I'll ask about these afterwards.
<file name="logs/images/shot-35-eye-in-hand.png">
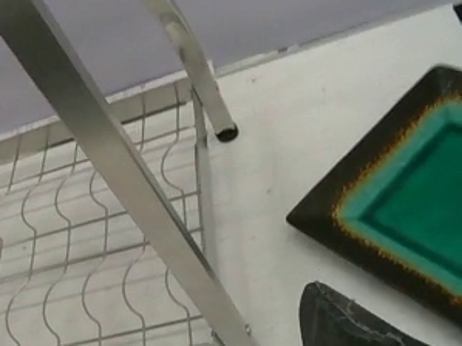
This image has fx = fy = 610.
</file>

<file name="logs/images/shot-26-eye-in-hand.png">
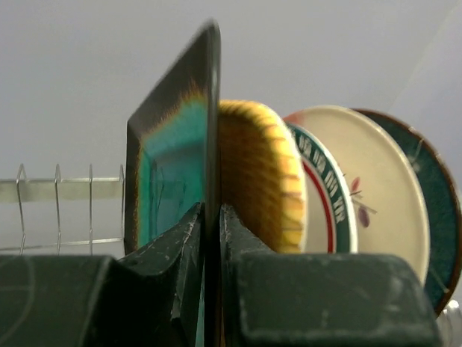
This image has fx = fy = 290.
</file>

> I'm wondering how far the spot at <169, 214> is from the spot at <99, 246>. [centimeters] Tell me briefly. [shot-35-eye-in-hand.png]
Close to 30.0 cm.
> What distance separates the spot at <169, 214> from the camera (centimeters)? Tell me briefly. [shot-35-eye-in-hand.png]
30.8 cm from the camera.
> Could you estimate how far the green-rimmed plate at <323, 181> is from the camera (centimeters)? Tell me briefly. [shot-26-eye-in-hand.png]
I'd say 19.1 cm.
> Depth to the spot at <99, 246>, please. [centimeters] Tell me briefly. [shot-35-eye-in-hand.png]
58.7 cm.
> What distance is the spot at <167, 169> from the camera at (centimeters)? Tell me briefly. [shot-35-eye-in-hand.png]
That's 62.6 cm.
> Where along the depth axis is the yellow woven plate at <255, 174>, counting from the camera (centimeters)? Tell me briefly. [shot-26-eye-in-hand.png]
About 14.5 cm from the camera.
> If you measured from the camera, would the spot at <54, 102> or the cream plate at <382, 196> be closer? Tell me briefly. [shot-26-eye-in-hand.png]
The cream plate at <382, 196> is in front.
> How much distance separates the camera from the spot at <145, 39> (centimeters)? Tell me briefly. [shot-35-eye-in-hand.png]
I'd say 69.8 cm.
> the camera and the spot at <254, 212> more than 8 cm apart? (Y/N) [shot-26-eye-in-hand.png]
Y
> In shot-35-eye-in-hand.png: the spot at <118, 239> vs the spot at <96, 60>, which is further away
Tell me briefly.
The spot at <96, 60>, I'd say.
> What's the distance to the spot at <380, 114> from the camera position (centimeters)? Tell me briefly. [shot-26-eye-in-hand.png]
23.9 cm.
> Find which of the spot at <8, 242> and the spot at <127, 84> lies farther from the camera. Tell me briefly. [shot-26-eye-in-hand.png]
The spot at <8, 242> is further.
